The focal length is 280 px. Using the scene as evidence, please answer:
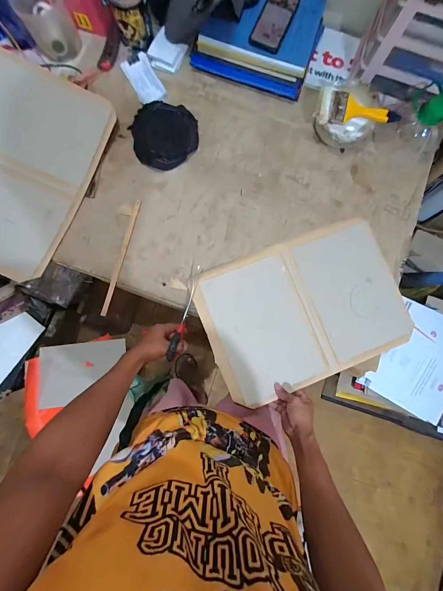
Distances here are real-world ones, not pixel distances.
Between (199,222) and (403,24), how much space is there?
22.92 inches

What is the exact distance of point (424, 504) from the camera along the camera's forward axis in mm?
1374

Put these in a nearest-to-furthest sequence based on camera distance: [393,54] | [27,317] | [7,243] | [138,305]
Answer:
[393,54] < [7,243] < [27,317] < [138,305]

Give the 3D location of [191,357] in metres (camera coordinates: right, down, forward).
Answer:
(-0.152, 0.314, 1.416)

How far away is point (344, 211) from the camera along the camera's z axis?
27.52 inches

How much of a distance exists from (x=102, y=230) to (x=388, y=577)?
1.955m

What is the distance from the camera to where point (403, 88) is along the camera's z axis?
27.31 inches

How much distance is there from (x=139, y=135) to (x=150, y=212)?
0.196 m

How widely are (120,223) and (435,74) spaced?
82.1 cm

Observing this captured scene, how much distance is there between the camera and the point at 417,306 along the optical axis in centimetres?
88.9

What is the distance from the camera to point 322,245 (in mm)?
694

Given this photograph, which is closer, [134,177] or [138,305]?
[134,177]

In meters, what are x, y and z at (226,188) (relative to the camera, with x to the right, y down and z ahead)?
(0.013, -0.272, 0.702)

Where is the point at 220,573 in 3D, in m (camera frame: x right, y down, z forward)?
(-0.001, 0.230, 0.233)

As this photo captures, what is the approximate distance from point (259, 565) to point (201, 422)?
27.8 cm

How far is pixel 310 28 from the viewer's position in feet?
2.278

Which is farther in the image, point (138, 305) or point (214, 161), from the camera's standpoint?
point (138, 305)

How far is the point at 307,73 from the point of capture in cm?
73.8

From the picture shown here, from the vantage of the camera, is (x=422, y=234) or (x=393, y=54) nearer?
(x=393, y=54)

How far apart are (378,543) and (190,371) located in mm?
1214

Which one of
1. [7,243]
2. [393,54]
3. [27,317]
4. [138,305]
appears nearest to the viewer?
[393,54]

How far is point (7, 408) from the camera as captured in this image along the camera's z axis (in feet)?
4.883

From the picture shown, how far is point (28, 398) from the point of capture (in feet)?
3.047
